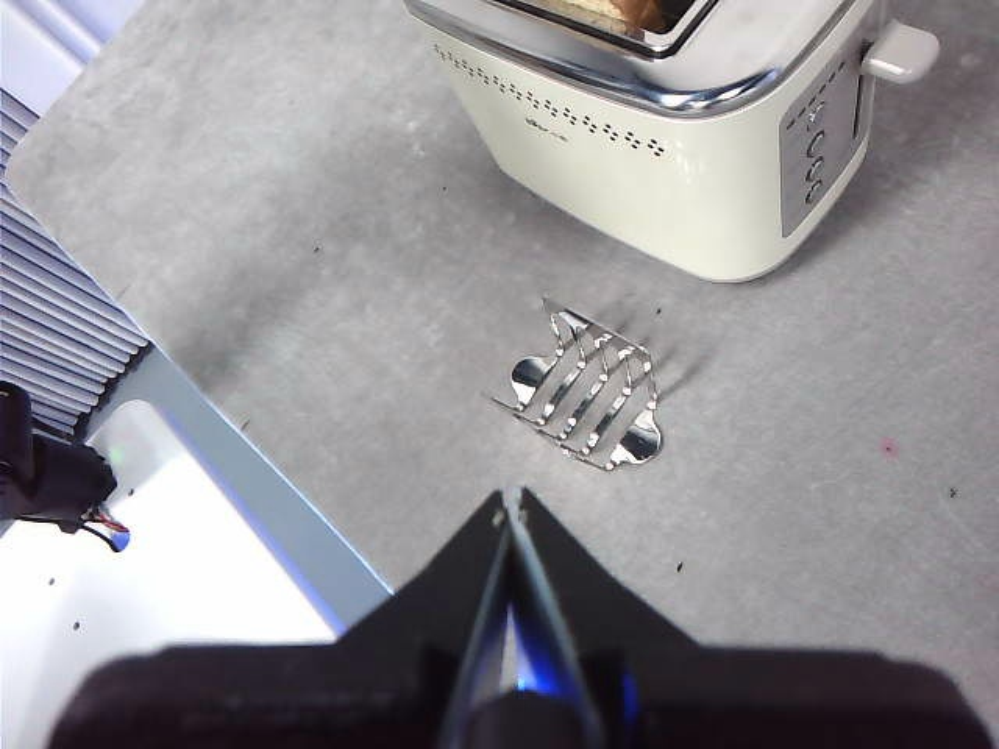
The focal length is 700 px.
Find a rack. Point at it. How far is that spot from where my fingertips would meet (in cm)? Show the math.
Where the fingertips would meet: at (517, 540), depth ≈ 12.3 cm
Rack: at (584, 392), depth ≈ 46.5 cm
Forward = object depth - fingertip depth = 46.5 - 12.3 = 34.2 cm
Right of the fingertips ≈ 4.7 cm
Down from the fingertips ≈ -1.6 cm
Distance = sqrt(forward^2 + right^2 + down^2) = sqrt(34.2^2 + 4.7^2 + (-1.6)^2) = 34.6 cm
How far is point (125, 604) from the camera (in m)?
0.53
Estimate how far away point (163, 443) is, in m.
0.57
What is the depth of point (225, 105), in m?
0.71
